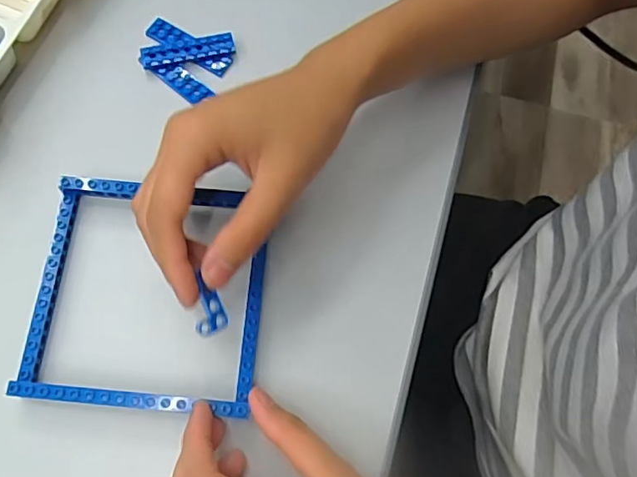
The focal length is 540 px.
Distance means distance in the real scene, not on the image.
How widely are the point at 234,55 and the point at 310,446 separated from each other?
0.839 feet

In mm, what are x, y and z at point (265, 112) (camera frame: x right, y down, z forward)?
(-26, -59, 251)

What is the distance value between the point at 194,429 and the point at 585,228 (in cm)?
29.6

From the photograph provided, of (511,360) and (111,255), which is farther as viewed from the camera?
(511,360)

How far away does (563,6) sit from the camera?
1.218 ft

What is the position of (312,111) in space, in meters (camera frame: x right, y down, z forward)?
(-0.004, -0.061, 0.263)

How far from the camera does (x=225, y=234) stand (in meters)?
0.254

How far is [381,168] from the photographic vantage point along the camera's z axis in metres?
0.355

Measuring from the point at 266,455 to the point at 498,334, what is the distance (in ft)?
0.724

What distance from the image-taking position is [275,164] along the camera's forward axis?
251 millimetres

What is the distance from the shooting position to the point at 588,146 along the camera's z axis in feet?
3.740

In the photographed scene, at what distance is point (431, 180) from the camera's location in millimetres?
364

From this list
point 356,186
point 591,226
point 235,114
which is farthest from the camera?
point 591,226

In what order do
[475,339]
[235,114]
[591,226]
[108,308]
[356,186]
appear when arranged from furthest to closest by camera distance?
1. [475,339]
2. [591,226]
3. [356,186]
4. [108,308]
5. [235,114]

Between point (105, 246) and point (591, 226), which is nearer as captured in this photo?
point (105, 246)

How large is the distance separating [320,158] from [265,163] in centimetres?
3.1

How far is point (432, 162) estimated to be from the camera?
0.362m

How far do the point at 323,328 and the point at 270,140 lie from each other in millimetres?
130

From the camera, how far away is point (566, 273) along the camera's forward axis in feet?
1.320

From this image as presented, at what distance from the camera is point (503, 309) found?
44.4 cm

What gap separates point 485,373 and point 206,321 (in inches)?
10.34

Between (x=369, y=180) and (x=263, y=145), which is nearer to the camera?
(x=263, y=145)

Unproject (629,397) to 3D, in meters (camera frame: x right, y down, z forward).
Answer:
(0.146, 0.076, 0.286)
